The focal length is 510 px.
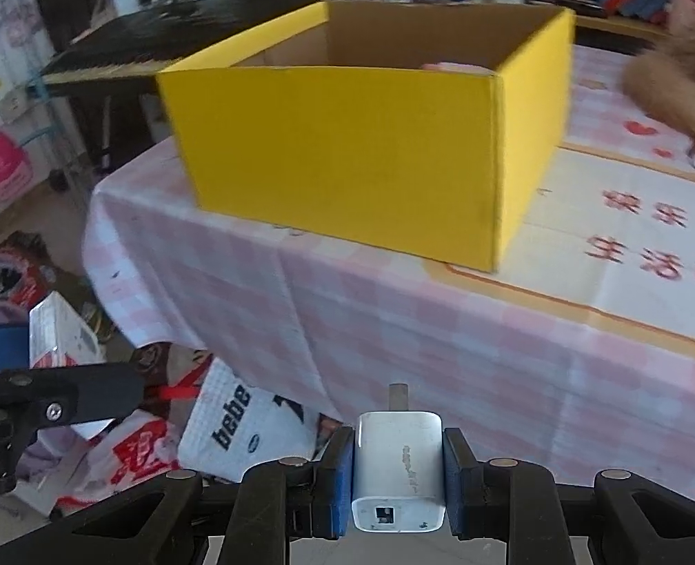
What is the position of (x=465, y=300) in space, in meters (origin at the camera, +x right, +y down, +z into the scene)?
(0.064, 0.009, 0.275)

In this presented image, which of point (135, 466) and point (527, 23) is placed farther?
point (135, 466)

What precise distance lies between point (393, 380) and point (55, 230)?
2.088m

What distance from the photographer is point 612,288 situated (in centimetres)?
26.5

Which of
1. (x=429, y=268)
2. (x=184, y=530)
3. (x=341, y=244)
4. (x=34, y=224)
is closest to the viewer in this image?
(x=184, y=530)

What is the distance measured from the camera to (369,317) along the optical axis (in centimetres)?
32.1

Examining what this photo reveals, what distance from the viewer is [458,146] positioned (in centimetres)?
24.5

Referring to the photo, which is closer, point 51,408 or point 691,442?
point 51,408

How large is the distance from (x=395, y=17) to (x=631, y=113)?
251 millimetres

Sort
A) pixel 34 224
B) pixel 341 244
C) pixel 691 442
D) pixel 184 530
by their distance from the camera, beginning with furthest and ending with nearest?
1. pixel 34 224
2. pixel 341 244
3. pixel 691 442
4. pixel 184 530

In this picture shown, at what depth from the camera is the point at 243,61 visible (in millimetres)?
384

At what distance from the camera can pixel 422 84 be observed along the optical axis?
0.759ft

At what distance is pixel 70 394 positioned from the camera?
0.135m

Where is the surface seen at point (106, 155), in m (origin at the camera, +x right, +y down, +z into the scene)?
(-0.702, -0.373, 1.353)

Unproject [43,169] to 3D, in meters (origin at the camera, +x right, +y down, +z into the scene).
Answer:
(-1.562, -0.595, 2.265)

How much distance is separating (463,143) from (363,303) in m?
0.119

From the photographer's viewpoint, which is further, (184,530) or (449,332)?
(449,332)

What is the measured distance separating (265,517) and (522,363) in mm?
220

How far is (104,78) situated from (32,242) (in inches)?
28.42

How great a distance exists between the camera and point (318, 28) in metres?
0.452

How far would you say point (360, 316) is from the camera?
327mm

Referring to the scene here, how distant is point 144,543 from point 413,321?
9.68 inches

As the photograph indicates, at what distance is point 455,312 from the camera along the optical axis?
27.7cm
